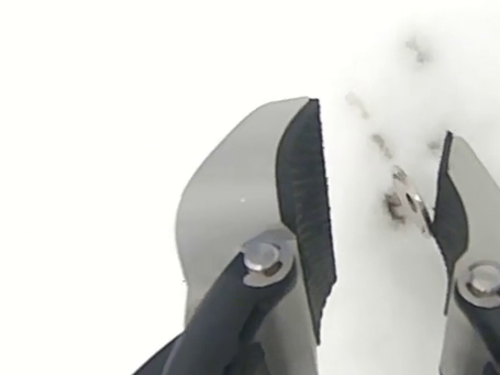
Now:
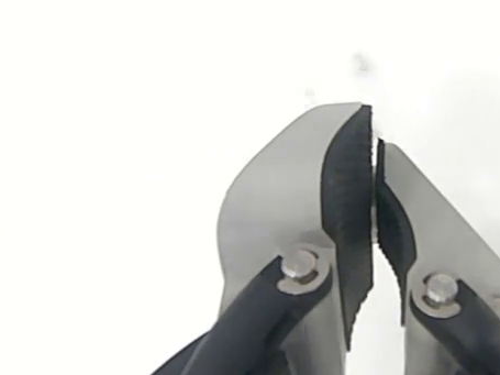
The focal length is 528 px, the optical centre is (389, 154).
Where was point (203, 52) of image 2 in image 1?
[168, 57]
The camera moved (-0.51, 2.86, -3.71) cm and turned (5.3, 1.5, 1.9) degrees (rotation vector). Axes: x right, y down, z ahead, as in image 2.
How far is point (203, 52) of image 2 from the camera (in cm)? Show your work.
In image 1: (168, 57)
Lens distortion: small
Without the rotation = (168, 57) rotated by (-5.3, -1.5, -1.9) degrees = (152, 114)
Disparity in y = 114 - 52 = 62 px
Pixels from centre = 114 - 154 = -40 px
Depth = (focal length × move down - pixels from centre × move ahead) / disparity = (528 × 2.86 - (-40) × (-3.71)) / 62 = (1510.08 - 148.4) / 62 = 1361.68 / 62 = 22.0 cm
